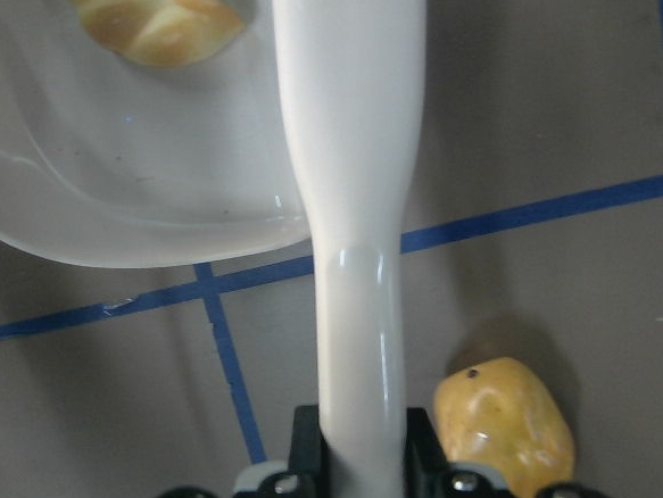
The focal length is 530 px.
how far away is the surface at x=369, y=232 from the surface at x=597, y=284
In centimetres, please. Number only.
=> 16.5
how much farther is the surface at x=5, y=148 compared to the surface at x=369, y=232
In centimetres, please. Number only.
=> 14.7
Give the depth of the surface at x=597, y=284 relative to the camera. In centimetres, please. Number only.
=> 25.4
